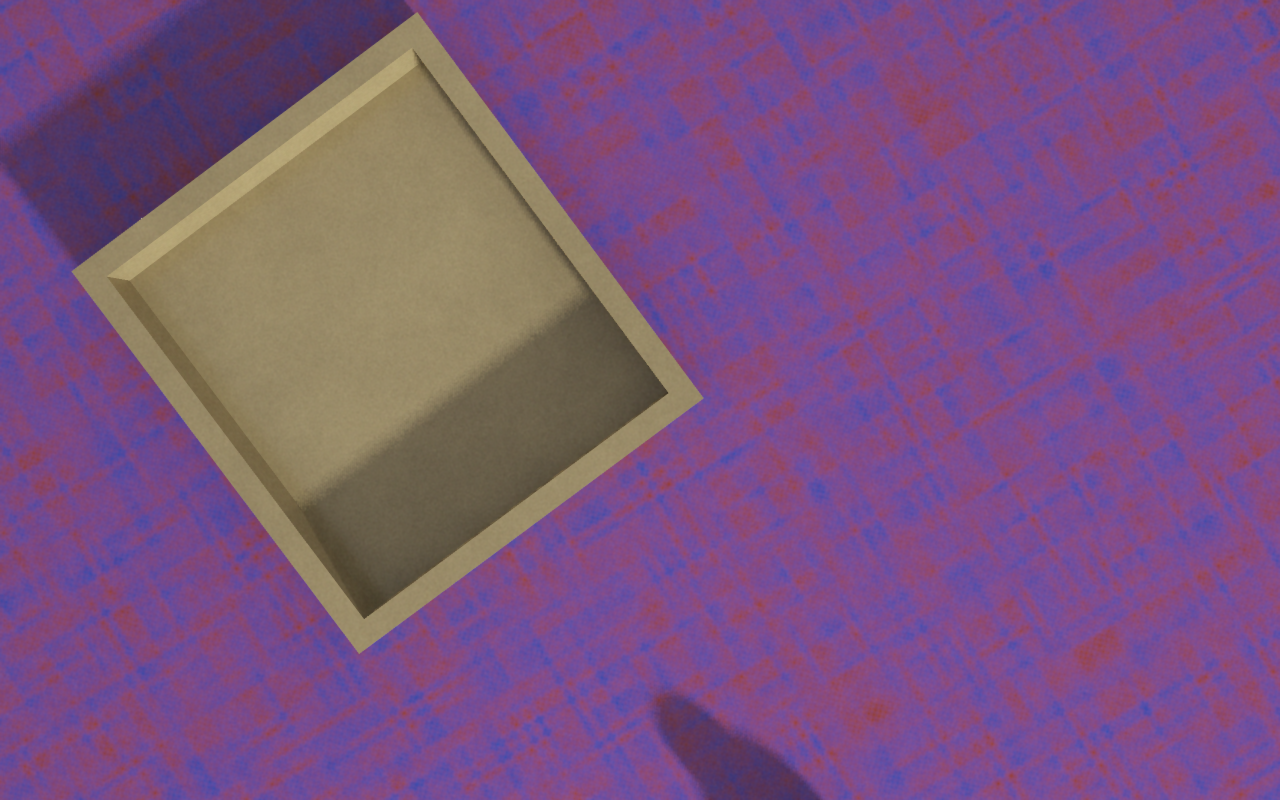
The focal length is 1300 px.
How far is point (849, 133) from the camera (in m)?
0.32
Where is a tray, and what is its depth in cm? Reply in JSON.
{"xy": [387, 333], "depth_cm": 32.1}
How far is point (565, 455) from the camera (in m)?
0.32
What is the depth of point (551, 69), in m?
0.32
